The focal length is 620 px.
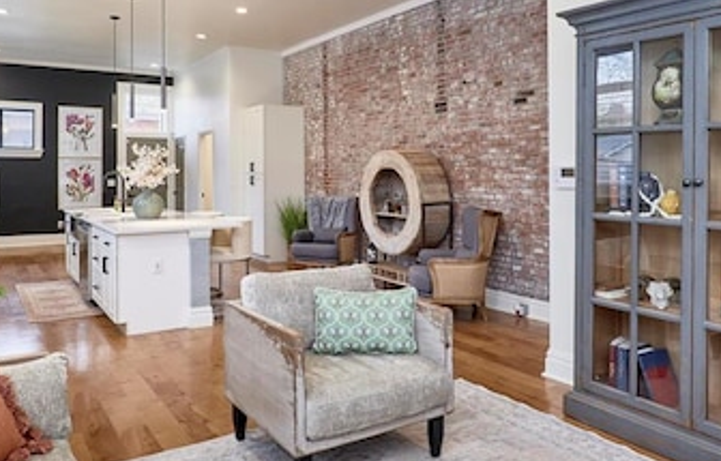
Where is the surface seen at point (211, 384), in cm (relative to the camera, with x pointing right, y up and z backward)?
(-91, -93, -392)

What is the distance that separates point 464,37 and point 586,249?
3299mm

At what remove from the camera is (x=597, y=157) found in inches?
124

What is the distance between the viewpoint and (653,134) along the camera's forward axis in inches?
114

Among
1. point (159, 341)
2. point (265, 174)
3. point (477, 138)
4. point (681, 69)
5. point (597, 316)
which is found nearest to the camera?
point (681, 69)

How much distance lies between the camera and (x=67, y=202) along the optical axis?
10.5 m

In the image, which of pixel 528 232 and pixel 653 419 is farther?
pixel 528 232

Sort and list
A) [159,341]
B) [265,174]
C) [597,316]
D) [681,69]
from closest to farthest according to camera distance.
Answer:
[681,69] < [597,316] < [159,341] < [265,174]

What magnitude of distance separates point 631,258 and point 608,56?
1.02 metres

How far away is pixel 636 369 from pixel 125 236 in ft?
12.6

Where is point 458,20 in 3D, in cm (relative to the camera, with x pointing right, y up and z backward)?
(97, 210, -590)

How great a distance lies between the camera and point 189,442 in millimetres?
3111

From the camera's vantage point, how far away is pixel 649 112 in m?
2.92

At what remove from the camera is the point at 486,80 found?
221 inches

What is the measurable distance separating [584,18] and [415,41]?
3612 mm

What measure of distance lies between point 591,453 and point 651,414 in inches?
14.0

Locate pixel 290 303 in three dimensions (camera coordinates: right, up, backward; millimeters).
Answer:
(-328, -331, -2963)

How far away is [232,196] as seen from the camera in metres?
9.05

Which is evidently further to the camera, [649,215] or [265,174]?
[265,174]

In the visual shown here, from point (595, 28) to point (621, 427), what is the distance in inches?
77.7

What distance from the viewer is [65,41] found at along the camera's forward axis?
8649 millimetres

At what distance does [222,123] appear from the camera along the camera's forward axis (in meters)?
9.15
